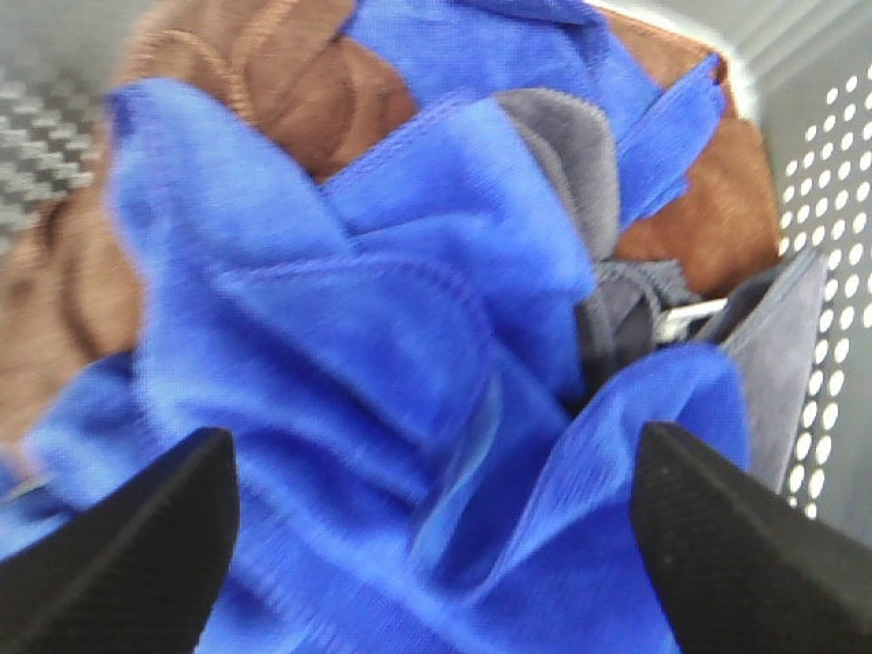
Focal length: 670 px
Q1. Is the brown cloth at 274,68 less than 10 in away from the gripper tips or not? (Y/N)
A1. Y

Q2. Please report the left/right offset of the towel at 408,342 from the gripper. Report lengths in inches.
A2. 0.2 in left

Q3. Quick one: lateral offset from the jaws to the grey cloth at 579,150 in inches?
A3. 2.2 in right

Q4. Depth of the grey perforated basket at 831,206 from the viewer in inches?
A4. about 9.0 in

